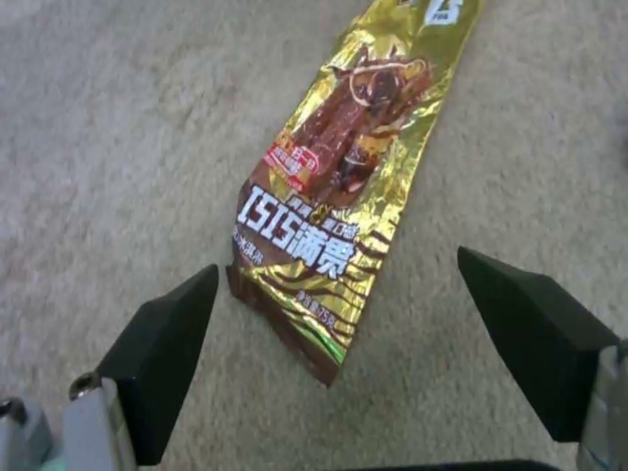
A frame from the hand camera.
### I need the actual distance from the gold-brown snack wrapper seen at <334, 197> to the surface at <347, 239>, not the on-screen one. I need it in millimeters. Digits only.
18

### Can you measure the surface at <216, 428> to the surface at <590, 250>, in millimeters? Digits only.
197

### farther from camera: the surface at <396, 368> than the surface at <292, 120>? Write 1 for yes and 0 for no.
0

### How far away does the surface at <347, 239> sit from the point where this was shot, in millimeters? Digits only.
155

